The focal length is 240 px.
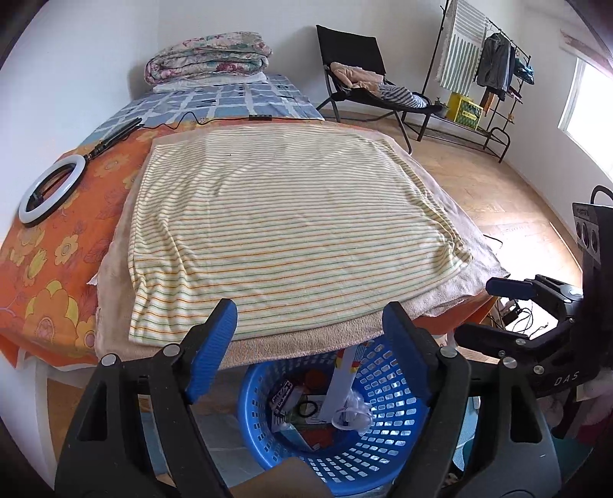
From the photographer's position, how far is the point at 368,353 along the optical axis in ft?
1.135

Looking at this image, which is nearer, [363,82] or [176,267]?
[176,267]

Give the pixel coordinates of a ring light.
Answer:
[49, 191]

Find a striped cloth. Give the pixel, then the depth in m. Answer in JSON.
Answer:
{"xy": [291, 230], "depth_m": 0.316}

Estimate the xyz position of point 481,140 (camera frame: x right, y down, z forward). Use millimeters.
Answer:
(2174, -1267, 2143)

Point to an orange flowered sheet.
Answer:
(49,276)

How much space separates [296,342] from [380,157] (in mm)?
457

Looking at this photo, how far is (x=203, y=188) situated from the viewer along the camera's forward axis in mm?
346

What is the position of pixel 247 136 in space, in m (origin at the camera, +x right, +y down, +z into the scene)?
(-0.136, -0.238, 0.486)

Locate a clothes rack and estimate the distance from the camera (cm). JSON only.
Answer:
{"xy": [496, 131], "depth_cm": 194.1}

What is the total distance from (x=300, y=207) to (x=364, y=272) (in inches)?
5.34

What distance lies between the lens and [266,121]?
23.99 inches

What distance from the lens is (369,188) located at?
423 mm

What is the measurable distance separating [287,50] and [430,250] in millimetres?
1802

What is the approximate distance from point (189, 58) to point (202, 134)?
0.949 metres

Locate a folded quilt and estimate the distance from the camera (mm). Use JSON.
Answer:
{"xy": [207, 57], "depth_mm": 914}

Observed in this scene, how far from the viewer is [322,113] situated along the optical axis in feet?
5.246

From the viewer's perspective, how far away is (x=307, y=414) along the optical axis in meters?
0.357

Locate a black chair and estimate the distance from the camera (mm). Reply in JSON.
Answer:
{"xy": [352, 51], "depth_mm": 1303}

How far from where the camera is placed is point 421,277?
29.8cm

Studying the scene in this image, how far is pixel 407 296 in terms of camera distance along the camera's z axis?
27.1cm

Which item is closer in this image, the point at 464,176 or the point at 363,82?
the point at 363,82
